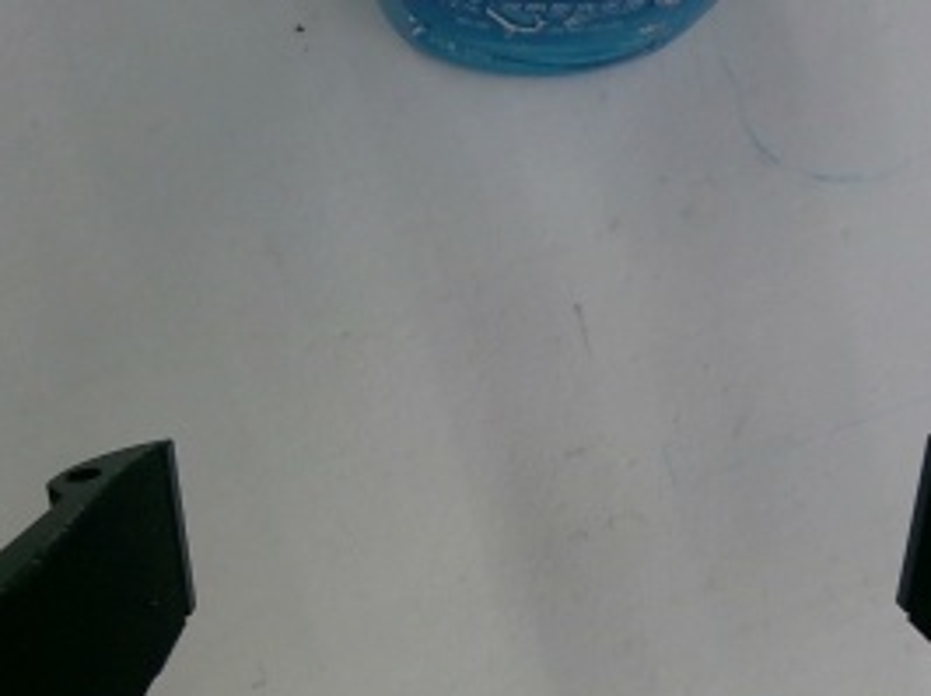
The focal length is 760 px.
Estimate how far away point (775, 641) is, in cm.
25.2
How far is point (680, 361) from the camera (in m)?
0.235
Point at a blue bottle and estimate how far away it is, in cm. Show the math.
Pixel: (505, 36)
Opposite edges: (407, 38), (673, 38)
Span in the image = 673 − 407 = 266 px
Actual span ≈ 7.6 cm
Depth = focal length × actual span / span in the image = 760 × 7.6 / 266 = 21.7 cm
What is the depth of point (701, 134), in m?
0.222
